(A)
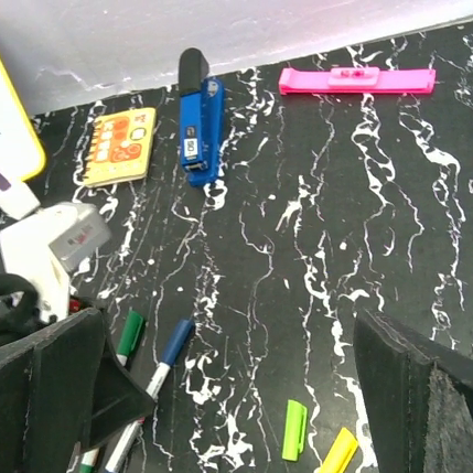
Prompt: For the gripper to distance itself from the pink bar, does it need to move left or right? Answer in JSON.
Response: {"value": "left"}

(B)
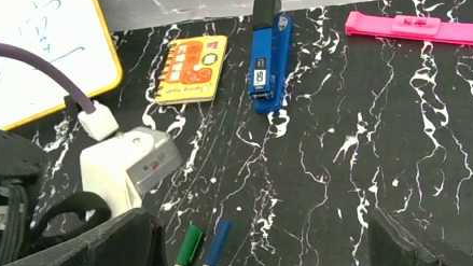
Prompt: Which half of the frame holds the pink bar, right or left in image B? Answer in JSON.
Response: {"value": "right"}

